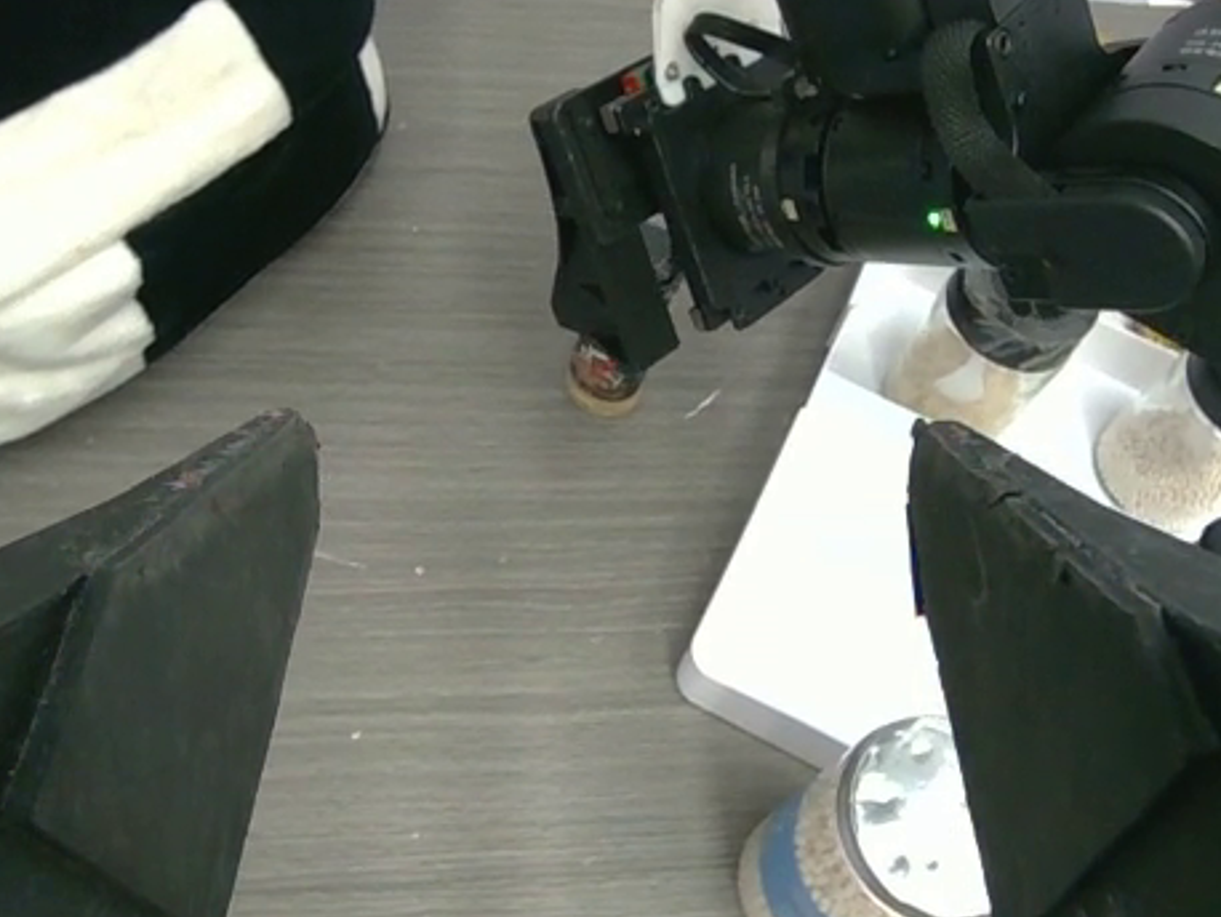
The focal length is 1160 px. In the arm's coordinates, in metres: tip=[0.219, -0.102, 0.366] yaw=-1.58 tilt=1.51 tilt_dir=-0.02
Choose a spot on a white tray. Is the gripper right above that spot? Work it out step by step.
White tray: pixel (806, 667)
Where the gripper would land: (465, 905)
Gap right in the image ~ 0.139 m
Gap up in the image ~ 0.096 m
Image right, in the arm's axes = (cos(yaw), sin(yaw)) = (cos(-1.58), sin(-1.58)) = (-0.009, -1.000)
Image up, in the arm's axes = (-sin(yaw), cos(yaw)) = (1.000, -0.009)
Move = gap right * image right + gap up * image up = 0.139 * (-0.009, -1.000) + 0.096 * (1.000, -0.009) = (0.095, -0.140) m
New position = tip + move = (0.219, -0.102) + (0.095, -0.140) = (0.314, -0.242) m
Distance to move = sqrt(0.095**2 + (-0.140)**2) = 0.169 m
Lined up (within 0.02 m)? 0.169 >= 0.02, so no
